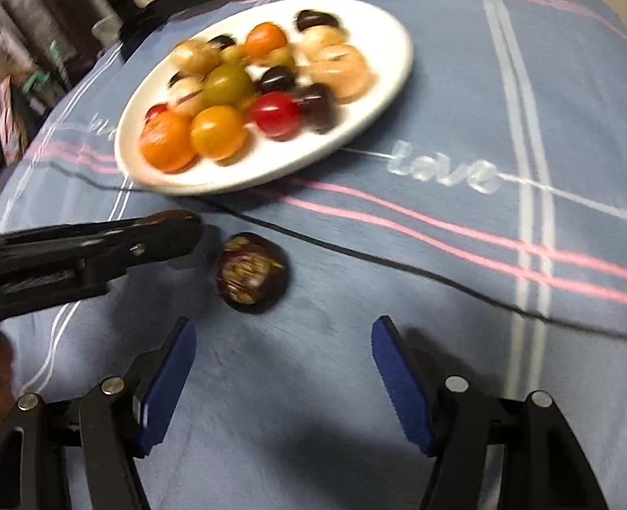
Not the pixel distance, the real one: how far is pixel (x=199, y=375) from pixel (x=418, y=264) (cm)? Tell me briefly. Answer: Measured point to point, pixel (x=199, y=375) and pixel (x=418, y=264) are 13.2 cm apart.
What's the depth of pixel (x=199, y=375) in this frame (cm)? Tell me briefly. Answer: In camera coordinates, pixel (x=199, y=375) has a depth of 16.1 cm.
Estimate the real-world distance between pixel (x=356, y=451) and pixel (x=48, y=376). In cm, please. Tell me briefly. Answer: The distance from pixel (x=356, y=451) to pixel (x=48, y=376) is 25.3 cm.
